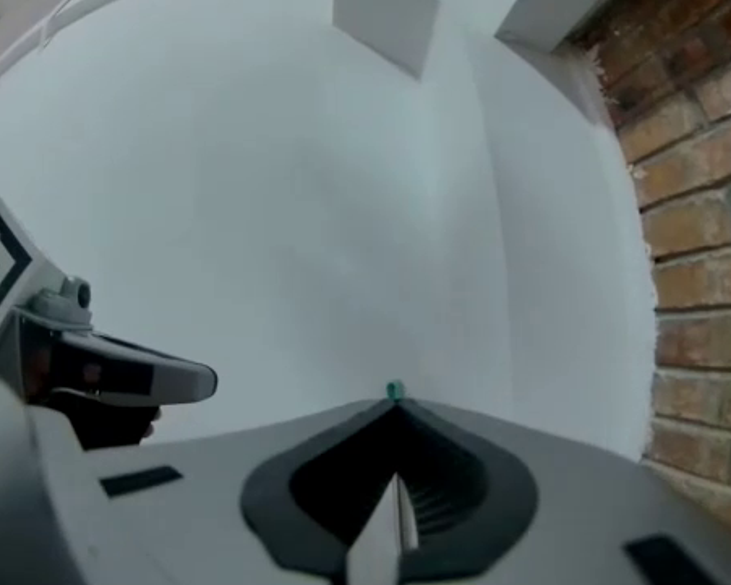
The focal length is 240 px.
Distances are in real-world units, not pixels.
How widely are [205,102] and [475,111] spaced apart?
0.408 metres

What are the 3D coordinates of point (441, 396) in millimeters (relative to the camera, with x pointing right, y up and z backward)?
(96, -137, -298)

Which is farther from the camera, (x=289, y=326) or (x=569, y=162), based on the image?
(x=289, y=326)

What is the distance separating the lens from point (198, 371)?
5.97 inches

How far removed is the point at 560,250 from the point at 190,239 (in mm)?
427

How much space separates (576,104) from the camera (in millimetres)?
183

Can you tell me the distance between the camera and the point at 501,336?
17.9cm

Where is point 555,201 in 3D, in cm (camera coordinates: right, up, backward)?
(17.1, 8.2, -17.3)

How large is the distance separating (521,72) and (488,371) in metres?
0.333

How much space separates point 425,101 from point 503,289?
32.9cm

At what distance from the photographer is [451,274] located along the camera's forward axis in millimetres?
270

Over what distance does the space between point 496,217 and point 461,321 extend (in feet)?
0.390

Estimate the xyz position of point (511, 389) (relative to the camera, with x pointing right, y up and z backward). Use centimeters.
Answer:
(11.1, -7.9, -16.5)

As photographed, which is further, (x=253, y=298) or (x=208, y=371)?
(x=253, y=298)

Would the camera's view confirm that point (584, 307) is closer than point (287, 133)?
Yes

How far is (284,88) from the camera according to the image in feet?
1.013

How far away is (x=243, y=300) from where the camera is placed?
30.0 centimetres

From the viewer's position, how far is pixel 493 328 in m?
0.190

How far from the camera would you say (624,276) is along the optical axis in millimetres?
172

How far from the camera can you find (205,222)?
299 mm

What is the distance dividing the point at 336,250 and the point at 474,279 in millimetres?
172
